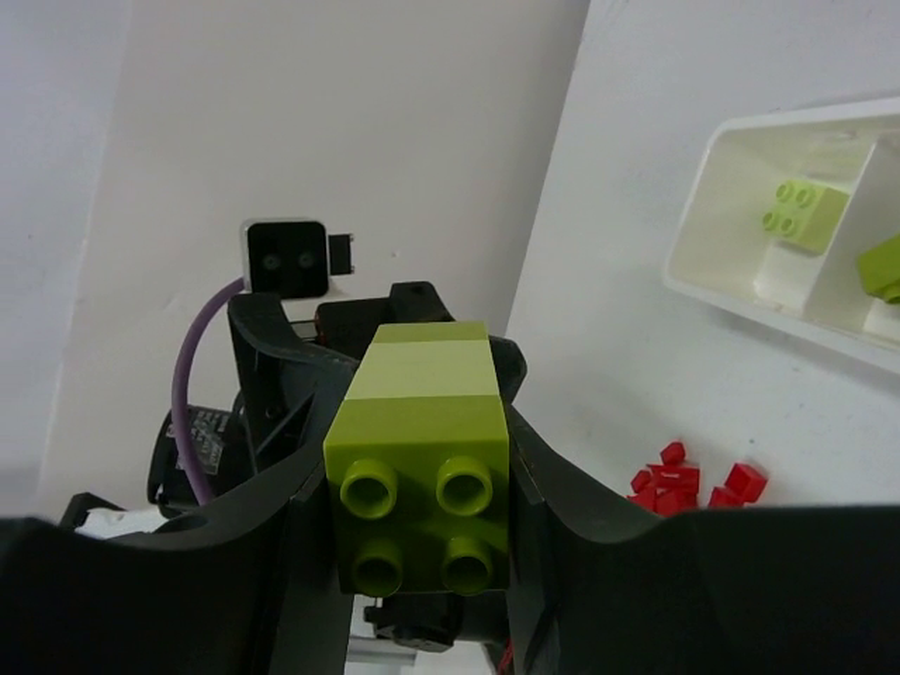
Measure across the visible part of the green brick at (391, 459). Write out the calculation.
Physical size ~ 3.1 cm
Edge pixels: (325, 461), (509, 458)
Apparent size = sqrt((509 - 325)**2 + (461 - 458)**2) = 184 px
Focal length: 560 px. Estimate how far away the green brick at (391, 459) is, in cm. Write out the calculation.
Distance = focal length * physical size / apparent size = 560 * 3.1 / 184 = 9.4 cm
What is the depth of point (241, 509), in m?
0.078
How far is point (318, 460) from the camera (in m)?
0.102
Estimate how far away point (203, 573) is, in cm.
4.9
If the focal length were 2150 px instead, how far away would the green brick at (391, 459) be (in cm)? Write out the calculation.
Distance = focal length * physical size / apparent size = 2150 * 3.1 / 184 = 36.2 cm
